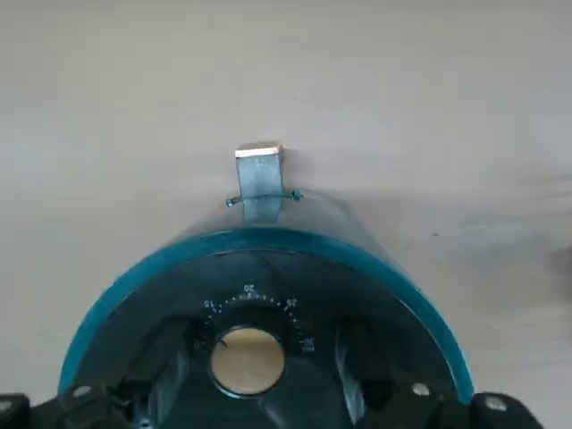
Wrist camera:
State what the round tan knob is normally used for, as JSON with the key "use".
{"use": "turning to adjust a setting"}
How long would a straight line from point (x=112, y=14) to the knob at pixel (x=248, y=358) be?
Approximately 16.7 inches.
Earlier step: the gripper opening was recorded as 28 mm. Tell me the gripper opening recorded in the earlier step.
The recorded gripper opening was 28 mm.
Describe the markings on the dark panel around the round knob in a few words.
white numbers and tick marks
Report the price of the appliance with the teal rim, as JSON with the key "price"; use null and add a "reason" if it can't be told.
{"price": null, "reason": "The price can't be told from the photo."}
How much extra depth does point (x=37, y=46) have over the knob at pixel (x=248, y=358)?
10.1 inches behind.
